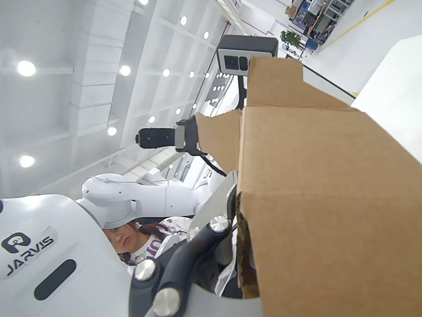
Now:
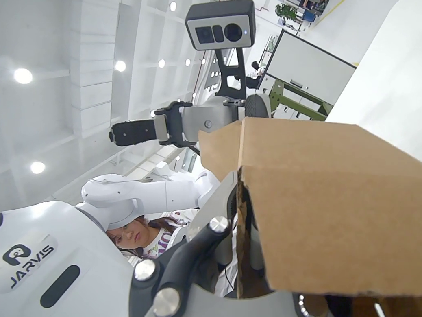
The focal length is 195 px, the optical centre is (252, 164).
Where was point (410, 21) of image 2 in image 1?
[407, 61]
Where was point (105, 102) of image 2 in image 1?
[105, 103]
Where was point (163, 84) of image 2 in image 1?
[165, 92]
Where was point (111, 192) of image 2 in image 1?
[112, 191]
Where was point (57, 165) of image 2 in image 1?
[47, 161]
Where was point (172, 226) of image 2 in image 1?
[162, 233]
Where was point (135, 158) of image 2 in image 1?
[127, 162]
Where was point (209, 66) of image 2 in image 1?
[212, 81]
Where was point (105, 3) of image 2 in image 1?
[118, 9]
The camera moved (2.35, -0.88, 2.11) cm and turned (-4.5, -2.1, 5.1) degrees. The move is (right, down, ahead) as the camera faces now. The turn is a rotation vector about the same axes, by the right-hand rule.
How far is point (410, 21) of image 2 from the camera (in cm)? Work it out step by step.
In image 1: (407, 61)
Lens distortion: too large to triangulate
Depth ≈ 33.3 cm
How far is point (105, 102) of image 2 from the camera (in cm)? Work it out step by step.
In image 1: (105, 103)
Lens distortion: too large to triangulate
Depth ≈ 399.6 cm
